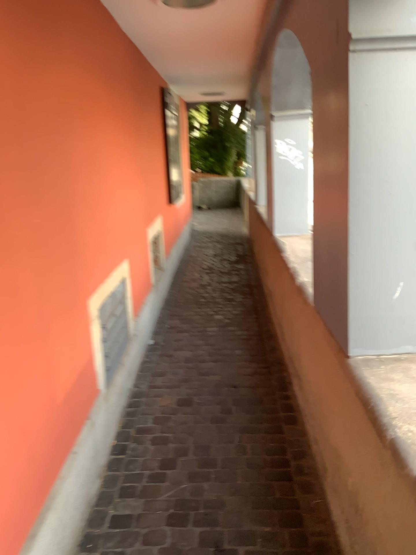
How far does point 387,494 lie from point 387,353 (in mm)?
517

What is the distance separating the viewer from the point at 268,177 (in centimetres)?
379

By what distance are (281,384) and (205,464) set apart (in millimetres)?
853

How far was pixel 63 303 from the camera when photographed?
1.79 m

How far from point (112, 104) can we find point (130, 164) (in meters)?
0.53

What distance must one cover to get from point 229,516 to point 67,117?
1745 mm

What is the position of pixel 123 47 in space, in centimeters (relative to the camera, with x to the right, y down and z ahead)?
(-59, -159, 322)

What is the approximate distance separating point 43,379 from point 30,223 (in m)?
0.52

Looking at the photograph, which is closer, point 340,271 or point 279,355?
point 340,271

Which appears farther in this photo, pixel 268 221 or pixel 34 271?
pixel 268 221

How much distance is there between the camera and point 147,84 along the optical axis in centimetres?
431

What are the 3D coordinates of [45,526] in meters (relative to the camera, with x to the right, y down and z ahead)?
(-0.53, 0.81, 1.50)

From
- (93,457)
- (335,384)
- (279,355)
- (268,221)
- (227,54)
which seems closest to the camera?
(335,384)

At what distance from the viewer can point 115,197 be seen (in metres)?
2.77

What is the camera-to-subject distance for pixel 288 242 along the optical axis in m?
2.98

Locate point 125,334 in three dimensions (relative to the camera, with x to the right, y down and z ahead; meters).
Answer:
(-0.55, 0.38, 3.06)

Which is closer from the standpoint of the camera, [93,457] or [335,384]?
[335,384]

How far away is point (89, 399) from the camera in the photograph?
6.77 ft

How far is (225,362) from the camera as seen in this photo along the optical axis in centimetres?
317

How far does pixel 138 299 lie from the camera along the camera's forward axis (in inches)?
138

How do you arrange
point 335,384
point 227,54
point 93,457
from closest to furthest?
point 335,384 < point 93,457 < point 227,54

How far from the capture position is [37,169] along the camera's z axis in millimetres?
1572

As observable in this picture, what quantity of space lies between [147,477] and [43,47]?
1808 millimetres
